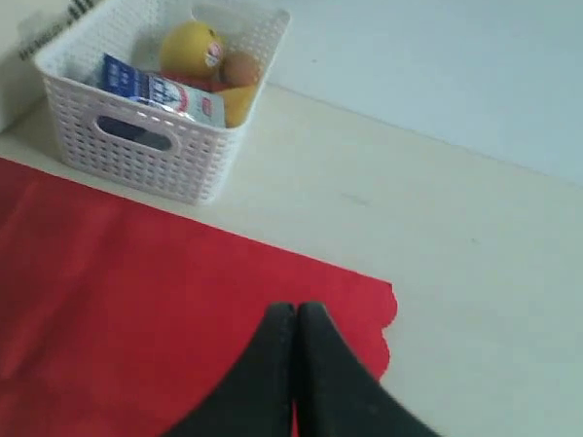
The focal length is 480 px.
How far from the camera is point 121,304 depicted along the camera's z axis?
300mm

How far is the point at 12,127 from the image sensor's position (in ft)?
1.274

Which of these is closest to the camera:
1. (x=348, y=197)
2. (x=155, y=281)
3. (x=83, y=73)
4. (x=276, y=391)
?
(x=276, y=391)

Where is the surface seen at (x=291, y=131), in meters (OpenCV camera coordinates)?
(0.000, -0.087, 0.480)

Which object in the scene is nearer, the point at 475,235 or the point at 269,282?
the point at 269,282

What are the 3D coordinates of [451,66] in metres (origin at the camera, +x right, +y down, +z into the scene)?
(0.159, -0.152, 0.478)

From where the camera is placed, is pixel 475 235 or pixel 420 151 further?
pixel 420 151

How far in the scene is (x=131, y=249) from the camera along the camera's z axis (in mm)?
324

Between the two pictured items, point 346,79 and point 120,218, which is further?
point 346,79

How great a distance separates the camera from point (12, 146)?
1.232 feet

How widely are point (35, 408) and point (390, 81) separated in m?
0.418

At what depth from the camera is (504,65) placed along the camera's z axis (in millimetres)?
467

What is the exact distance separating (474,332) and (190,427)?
34.5cm

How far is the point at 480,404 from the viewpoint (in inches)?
13.07

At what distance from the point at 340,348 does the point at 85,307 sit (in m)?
0.246

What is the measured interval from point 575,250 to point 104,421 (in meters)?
0.437

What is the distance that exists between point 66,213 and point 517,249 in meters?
0.383

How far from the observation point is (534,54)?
454 mm

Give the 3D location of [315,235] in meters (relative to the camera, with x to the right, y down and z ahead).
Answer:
(0.020, 0.014, 0.394)

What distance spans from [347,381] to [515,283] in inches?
15.12

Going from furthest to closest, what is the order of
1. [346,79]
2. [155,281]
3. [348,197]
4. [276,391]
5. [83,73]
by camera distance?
[346,79] > [348,197] > [83,73] > [155,281] > [276,391]

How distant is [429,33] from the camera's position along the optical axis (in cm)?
45.8

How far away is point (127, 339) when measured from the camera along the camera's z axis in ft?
0.943
